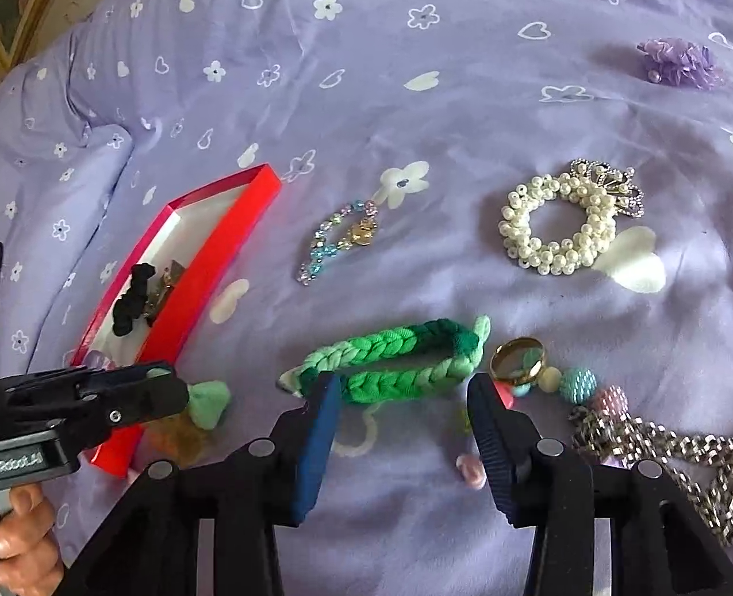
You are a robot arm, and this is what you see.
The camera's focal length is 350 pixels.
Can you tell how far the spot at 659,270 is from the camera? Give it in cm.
11.5 cm.
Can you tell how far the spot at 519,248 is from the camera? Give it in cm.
14.9 cm.
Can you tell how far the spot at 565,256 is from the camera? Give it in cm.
13.7 cm.
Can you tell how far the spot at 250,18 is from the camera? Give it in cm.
40.7 cm.
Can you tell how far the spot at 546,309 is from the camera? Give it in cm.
13.5 cm.
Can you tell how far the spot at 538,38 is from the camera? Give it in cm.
26.0 cm.
